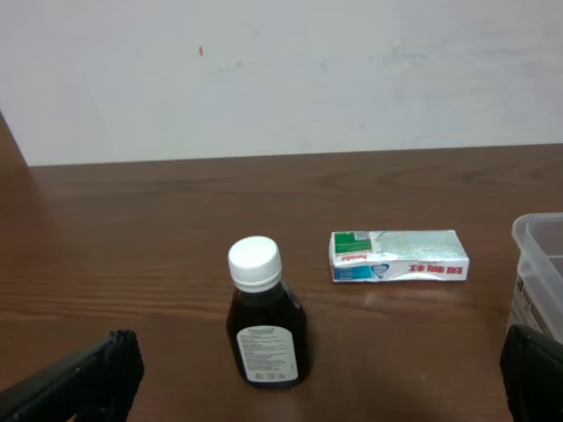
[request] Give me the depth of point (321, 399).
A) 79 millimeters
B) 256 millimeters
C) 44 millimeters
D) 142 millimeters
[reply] B
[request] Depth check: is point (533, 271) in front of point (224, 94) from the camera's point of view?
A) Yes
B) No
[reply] A
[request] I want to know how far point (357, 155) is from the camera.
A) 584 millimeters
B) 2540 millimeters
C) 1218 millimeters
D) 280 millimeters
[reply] A
